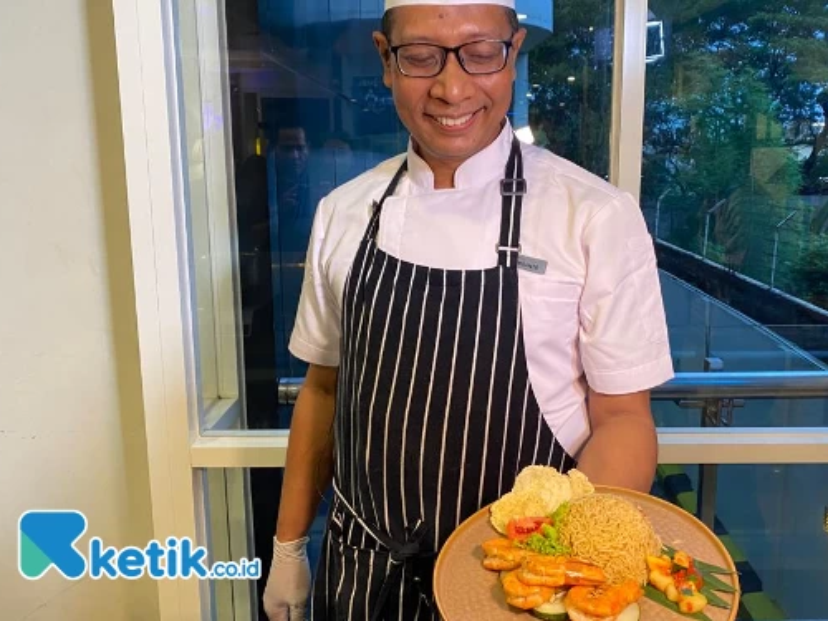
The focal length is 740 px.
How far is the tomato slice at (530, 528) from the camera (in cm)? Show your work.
Opposite edges: (505, 533), (551, 522)
Physical size ≈ 4.1 cm
Size in the image = √((551 − 505)² + (533 − 522)²) = 47 px
Distance = focal length × physical size / size in the image = 740 × 4.1 / 47 = 64.6 cm
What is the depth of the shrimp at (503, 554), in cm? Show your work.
Opposite edges: (482, 553), (532, 554)
Physical size ≈ 4.1 cm
Size in the image = √((532 − 482)² + (554 − 553)²) = 50 px
Distance = focal length × physical size / size in the image = 740 × 4.1 / 50 = 60.7 cm
